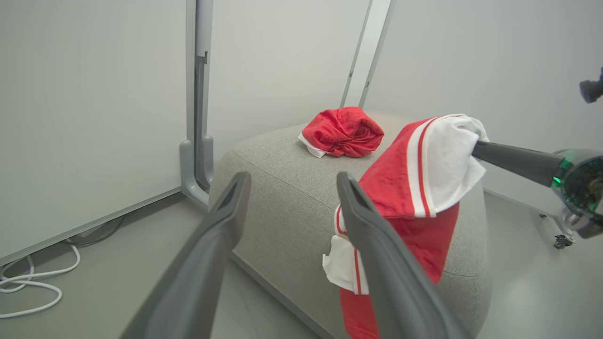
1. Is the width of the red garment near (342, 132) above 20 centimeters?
No.
